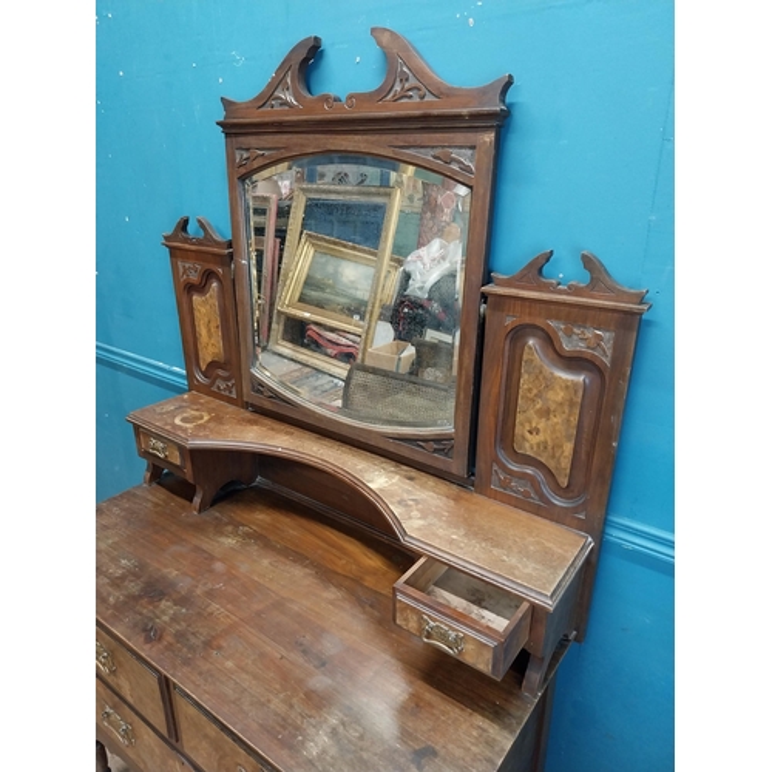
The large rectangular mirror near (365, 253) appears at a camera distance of 152.6 cm.
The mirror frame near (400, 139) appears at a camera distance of 138.1 cm.
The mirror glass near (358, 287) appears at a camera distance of 156.0 cm.
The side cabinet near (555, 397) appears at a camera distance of 136.8 cm.
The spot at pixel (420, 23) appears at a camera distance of 134.2 cm.
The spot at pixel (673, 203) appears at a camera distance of 120.6 cm.
